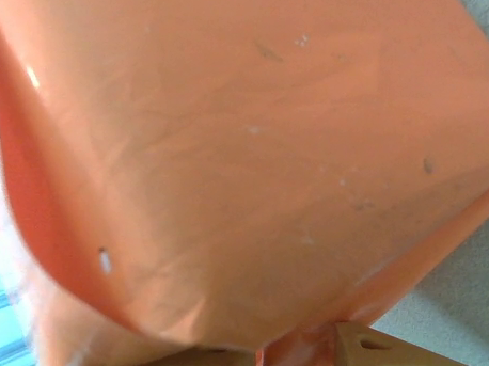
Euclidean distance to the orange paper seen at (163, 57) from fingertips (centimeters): 7
